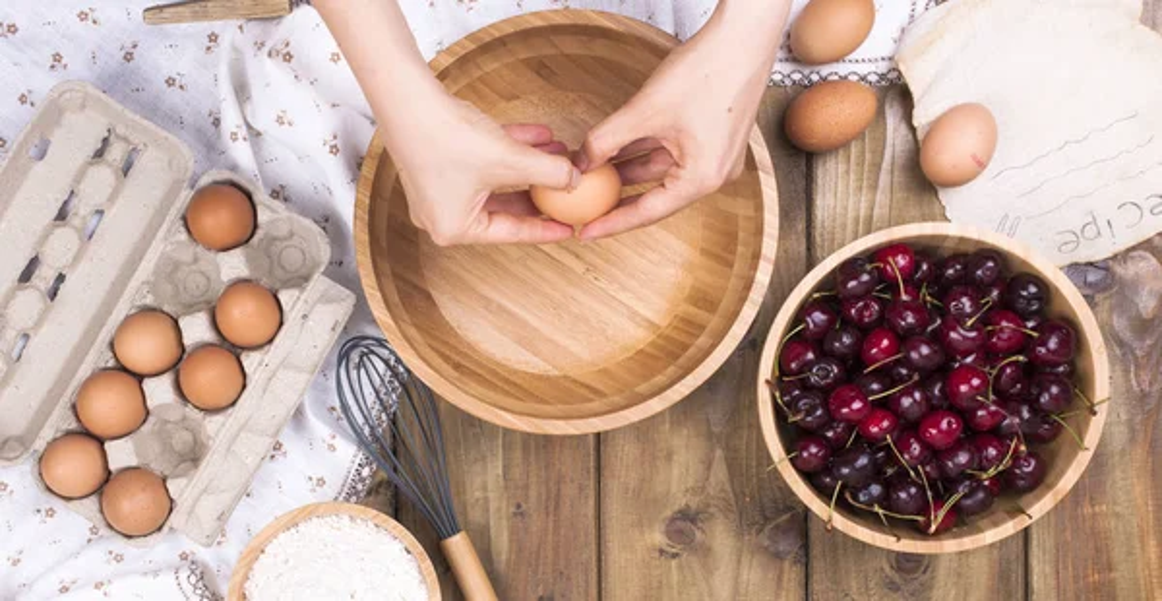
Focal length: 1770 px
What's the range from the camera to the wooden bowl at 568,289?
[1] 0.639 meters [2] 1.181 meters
[2] 1.181 meters
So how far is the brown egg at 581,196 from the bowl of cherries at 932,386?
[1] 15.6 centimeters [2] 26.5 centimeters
[2] 26.5 centimeters
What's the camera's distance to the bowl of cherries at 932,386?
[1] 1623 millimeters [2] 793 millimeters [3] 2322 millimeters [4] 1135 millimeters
[4] 1135 millimeters
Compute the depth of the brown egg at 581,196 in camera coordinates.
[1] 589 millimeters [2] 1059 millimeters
[2] 1059 millimeters
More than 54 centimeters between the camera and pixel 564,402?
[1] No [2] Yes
[2] Yes
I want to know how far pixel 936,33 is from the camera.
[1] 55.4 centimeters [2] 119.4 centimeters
[2] 119.4 centimeters
